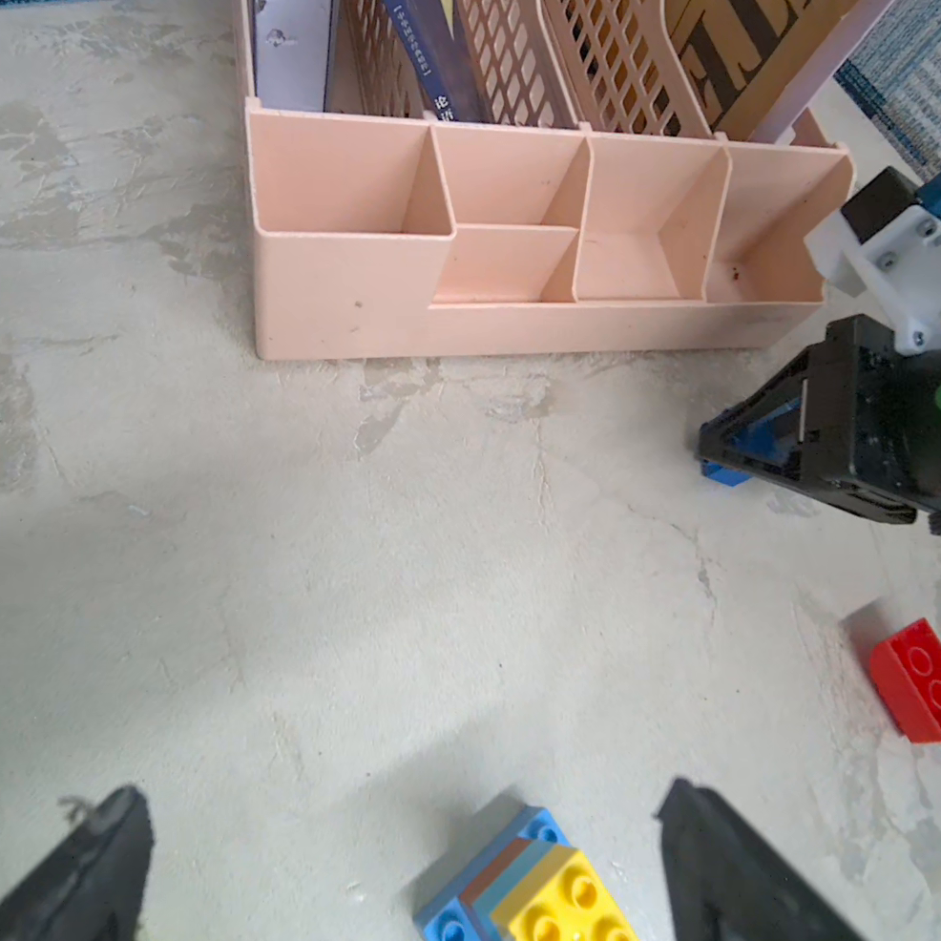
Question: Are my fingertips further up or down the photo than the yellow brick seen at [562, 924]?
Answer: The fingertips are further up in the photo.

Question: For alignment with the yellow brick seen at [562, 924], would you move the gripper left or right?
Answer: Should be right.

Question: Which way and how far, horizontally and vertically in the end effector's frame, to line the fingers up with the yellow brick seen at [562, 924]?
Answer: Move the gripper 42 mm right and 114 mm down.

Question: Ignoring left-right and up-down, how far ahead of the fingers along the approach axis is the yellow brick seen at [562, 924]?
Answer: The yellow brick seen at [562, 924]: 49 mm.

